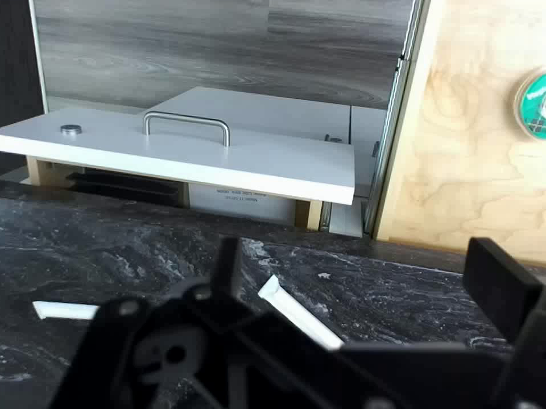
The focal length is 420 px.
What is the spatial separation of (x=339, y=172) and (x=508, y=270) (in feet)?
1.071

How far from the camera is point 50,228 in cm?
43.4

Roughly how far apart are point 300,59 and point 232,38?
8.58 inches

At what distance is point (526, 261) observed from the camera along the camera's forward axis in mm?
424

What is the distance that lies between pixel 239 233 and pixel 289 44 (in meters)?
1.015

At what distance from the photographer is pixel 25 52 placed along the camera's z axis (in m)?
1.365

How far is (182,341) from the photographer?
11.4cm

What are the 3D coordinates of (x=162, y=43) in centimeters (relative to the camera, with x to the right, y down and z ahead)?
(-35.1, -51.4, 133.2)

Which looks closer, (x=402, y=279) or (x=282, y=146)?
(x=402, y=279)

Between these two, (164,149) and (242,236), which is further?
(164,149)

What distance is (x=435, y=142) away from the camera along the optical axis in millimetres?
402

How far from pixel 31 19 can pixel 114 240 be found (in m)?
1.305

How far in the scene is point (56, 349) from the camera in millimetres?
509

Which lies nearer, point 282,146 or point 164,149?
point 164,149

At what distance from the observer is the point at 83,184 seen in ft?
1.590

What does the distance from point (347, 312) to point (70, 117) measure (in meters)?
0.407

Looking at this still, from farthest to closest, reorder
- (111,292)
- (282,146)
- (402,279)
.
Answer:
(282,146) > (111,292) > (402,279)

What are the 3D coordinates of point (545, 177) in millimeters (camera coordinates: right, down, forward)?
(258, -26, 396)

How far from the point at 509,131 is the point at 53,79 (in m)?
1.480

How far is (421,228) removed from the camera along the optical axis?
43.3 cm

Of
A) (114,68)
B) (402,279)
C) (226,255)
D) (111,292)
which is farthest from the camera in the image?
(114,68)

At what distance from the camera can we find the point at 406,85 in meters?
0.397

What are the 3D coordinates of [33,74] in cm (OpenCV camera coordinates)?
(-80.4, -43.9, 140.5)
